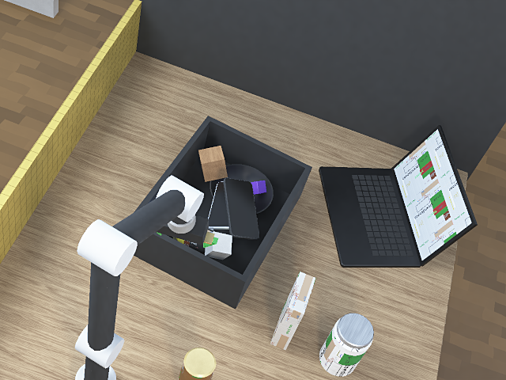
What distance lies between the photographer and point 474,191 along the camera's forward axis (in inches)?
126.59

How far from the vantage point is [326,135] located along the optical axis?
222.2 cm

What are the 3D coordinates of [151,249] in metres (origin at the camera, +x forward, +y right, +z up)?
(1.793, -0.234, -0.137)

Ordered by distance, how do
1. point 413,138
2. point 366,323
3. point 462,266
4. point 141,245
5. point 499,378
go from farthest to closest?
point 462,266 > point 499,378 > point 413,138 > point 141,245 > point 366,323

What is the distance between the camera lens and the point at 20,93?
3.04 m

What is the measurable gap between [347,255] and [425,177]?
0.31 meters

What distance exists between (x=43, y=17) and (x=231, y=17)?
1.52 meters

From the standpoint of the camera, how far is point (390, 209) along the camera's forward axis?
6.828ft

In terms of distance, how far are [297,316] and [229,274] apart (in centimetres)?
18.1

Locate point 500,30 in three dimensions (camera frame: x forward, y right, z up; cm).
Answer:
(188.6, 59.8, 38.5)

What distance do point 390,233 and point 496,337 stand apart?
3.290 ft

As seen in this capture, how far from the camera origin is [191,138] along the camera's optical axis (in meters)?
1.95

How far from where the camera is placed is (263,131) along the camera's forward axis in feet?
7.16

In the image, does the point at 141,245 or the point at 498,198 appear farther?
the point at 498,198

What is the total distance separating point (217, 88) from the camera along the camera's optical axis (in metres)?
2.25

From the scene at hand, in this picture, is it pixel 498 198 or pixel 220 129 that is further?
pixel 498 198

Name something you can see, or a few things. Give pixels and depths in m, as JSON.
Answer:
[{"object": "laptop", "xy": [398, 207], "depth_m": 2.090}, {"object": "box", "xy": [292, 310], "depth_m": 1.646}]

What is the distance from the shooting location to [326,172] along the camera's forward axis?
2.12 meters
